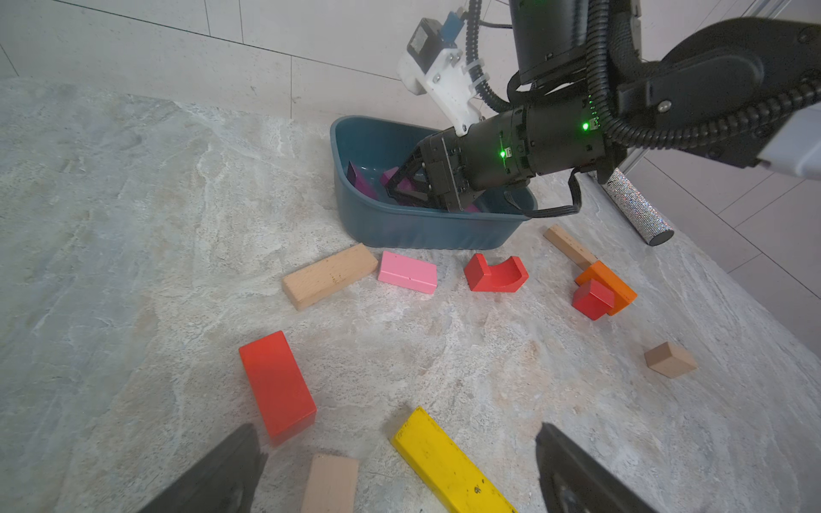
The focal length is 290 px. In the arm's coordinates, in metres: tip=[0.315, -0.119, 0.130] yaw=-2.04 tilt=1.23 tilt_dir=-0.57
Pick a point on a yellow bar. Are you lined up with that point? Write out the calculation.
Yellow bar: at (448, 462)
Where the gripper would land if lowered straight down: (352, 480)
Error right in the image ~ 0.066 m
Error up in the image ~ 0.011 m
Image right, in the arm's axes = (cos(yaw), sin(yaw)) = (cos(-2.04), sin(-2.04)) = (-0.452, -0.892)
Image up, in the arm's axes = (-sin(yaw), cos(yaw)) = (0.892, -0.452)
Move = error right * image right + error up * image up = 0.066 * (-0.452, -0.892) + 0.011 * (0.892, -0.452) = (-0.020, -0.064) m
Target = tip + move = (0.315, -0.119) + (-0.020, -0.064) = (0.295, -0.183) m
Distance to move = sqrt((-0.020)**2 + (-0.064)**2) = 0.067 m
Lined up (within 0.02 m)? 0.067 >= 0.02, so no
